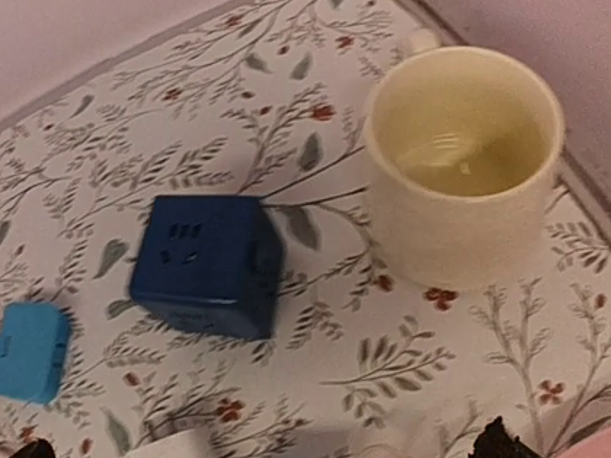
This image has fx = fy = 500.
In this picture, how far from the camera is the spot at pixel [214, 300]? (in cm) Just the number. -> 21.7
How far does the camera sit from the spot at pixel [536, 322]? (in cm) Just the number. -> 24.0
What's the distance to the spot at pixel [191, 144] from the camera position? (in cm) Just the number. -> 34.5
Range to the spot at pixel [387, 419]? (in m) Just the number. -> 0.233
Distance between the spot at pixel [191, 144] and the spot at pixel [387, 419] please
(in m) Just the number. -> 0.228
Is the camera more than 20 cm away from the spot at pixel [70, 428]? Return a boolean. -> True
